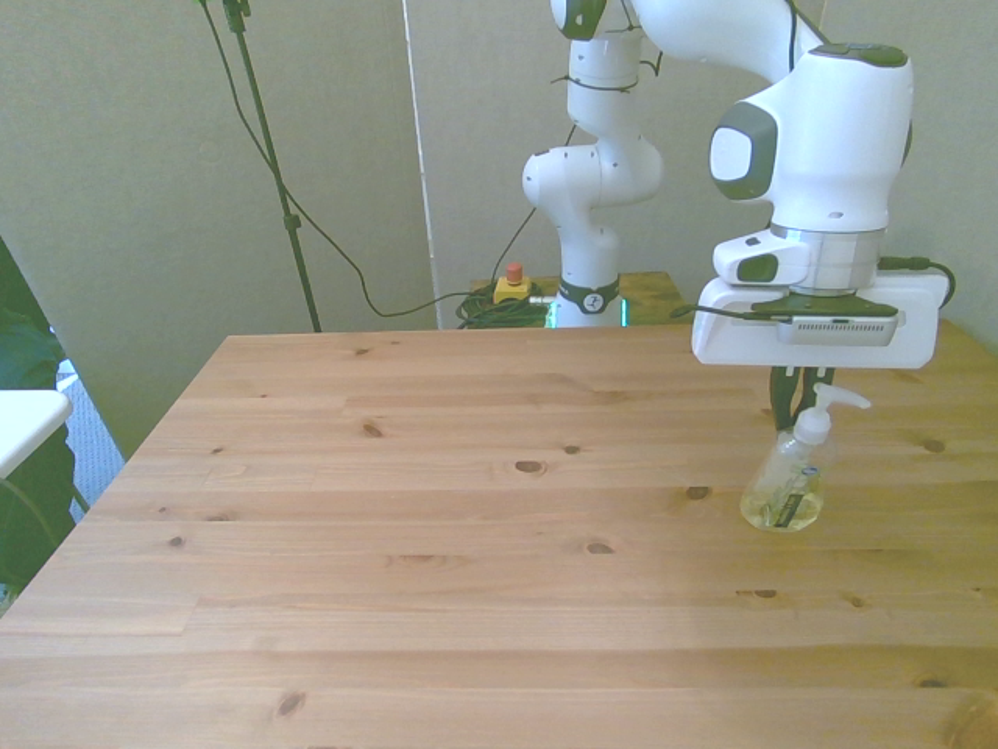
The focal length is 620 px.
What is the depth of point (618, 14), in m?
0.79
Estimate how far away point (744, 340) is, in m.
0.55
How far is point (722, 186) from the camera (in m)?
0.57
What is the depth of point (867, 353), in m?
0.54
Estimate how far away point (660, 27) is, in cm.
66.2
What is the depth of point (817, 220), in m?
0.48
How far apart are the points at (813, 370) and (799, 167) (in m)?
0.18
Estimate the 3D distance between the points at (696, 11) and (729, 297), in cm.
32.2
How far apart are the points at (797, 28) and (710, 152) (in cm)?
17.4
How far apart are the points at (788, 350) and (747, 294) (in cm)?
6.9
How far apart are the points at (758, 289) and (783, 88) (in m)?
0.16
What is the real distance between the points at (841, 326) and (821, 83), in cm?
19.8
